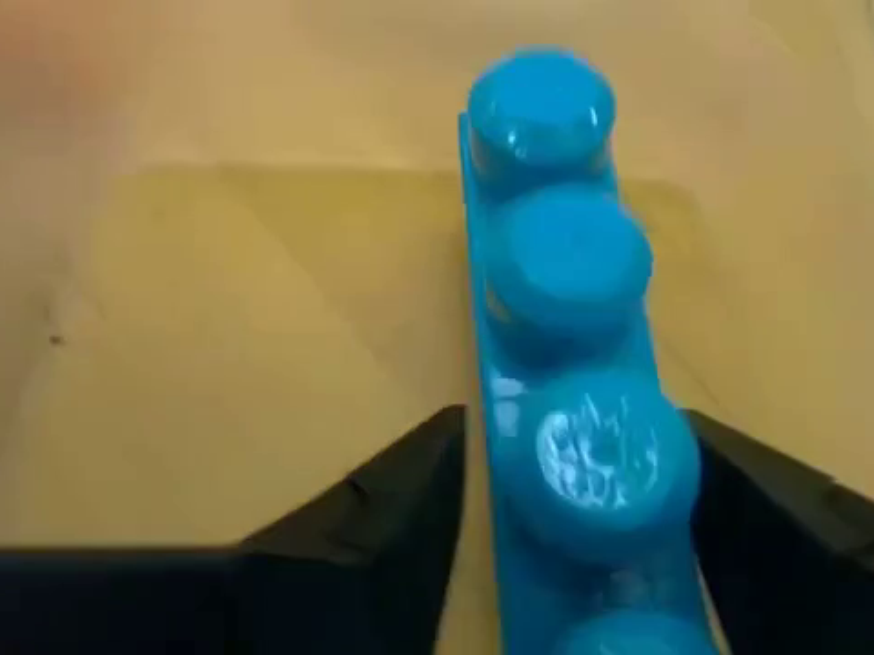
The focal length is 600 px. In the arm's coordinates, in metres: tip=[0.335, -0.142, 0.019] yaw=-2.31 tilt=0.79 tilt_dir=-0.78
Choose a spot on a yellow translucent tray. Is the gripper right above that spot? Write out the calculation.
Yellow translucent tray: pixel (206, 312)
Going straight down, the gripper lands at: (574, 432)
Offset right in the image ≈ -0.087 m
Offset up in the image ≈ 0.038 m
Image right, in the arm's axes = (cos(yaw), sin(yaw)) = (cos(-2.31), sin(-2.31)) = (-0.674, -0.739)
Image up, in the arm's axes = (-sin(yaw), cos(yaw)) = (0.739, -0.674)
Move = offset right * image right + offset up * image up = -0.087 * (-0.674, -0.739) + 0.038 * (0.739, -0.674) = (0.087, 0.039) m
Target = tip + move = (0.335, -0.142) + (0.087, 0.039) = (0.422, -0.103) m
Distance to move = sqrt(0.087^2 + 0.039^2) = 0.095 m
Lined up (within 0.02 m)? 0.095 >= 0.02, so no
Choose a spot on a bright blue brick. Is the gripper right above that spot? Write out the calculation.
Bright blue brick: pixel (559, 328)
Going straight down, the gripper lands at: (574, 432)
Offset right in the image ≈ -0.005 m
Offset up in the image ≈ 0.006 m
Image right, in the arm's axes = (cos(yaw), sin(yaw)) = (cos(-2.31), sin(-2.31)) = (-0.674, -0.739)
Image up, in the arm's axes = (-sin(yaw), cos(yaw)) = (0.739, -0.674)
Move = offset right * image right + offset up * image up = -0.005 * (-0.674, -0.739) + 0.006 * (0.739, -0.674) = (0.008, 0.000) m
Target = tip + move = (0.335, -0.142) + (0.008, 0.000) = (0.343, -0.142) m
Distance to move = sqrt(0.008^2 + 0.000^2) = 0.008 m
Lined up (within 0.02 m)? 0.008 < 0.02, so yes
